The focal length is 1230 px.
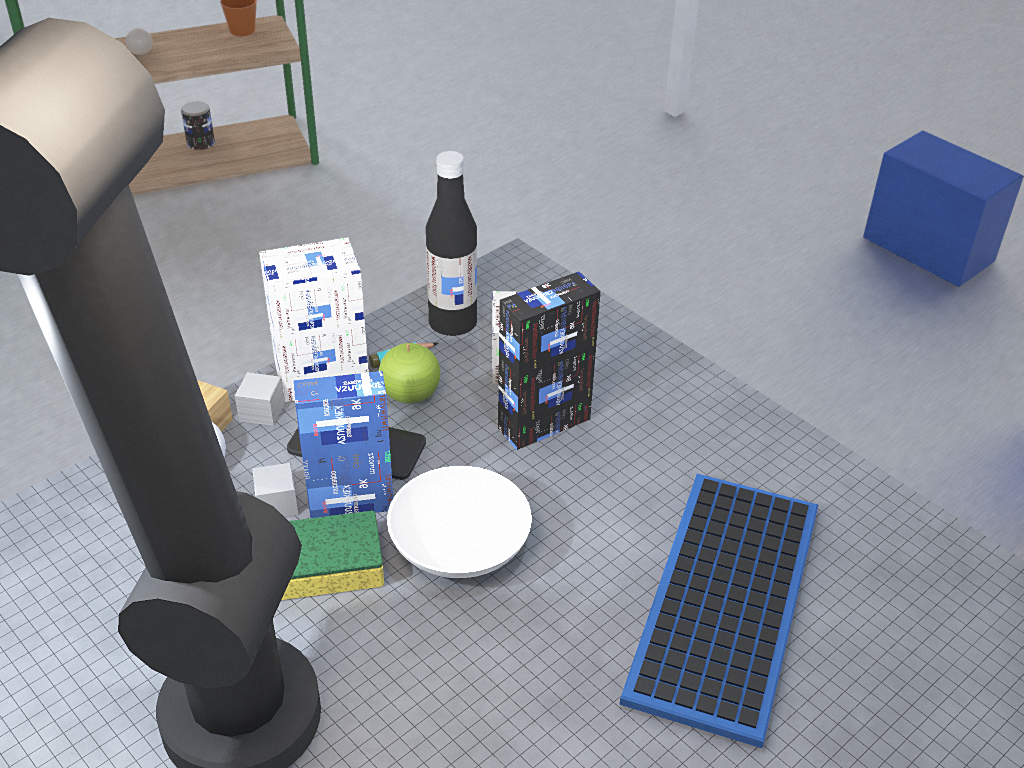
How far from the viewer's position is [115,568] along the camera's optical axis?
122.3 centimetres

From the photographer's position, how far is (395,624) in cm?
117.7

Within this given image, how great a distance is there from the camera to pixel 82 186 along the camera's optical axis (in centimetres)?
68.1

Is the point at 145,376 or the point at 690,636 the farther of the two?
the point at 690,636

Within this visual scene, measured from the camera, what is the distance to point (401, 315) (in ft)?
5.04

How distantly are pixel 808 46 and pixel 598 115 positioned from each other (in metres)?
0.82

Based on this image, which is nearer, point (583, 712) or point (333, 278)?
point (583, 712)

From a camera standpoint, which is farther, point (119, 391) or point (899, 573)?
point (899, 573)

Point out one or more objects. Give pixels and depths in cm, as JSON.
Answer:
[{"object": "cube", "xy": [276, 487], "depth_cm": 125.5}]

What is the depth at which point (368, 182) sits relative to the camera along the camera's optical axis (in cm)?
321.4

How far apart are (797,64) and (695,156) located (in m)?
0.66

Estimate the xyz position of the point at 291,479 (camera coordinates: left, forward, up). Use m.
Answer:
(0.226, 1.264, -0.098)

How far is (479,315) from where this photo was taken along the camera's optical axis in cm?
153.7

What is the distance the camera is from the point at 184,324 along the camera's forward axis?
275.9 cm

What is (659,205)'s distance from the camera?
3.16 metres

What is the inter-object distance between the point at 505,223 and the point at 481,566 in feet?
6.39

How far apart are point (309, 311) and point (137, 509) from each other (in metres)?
0.50

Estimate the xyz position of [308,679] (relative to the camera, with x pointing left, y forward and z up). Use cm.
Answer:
(17.9, 108.7, -26.0)
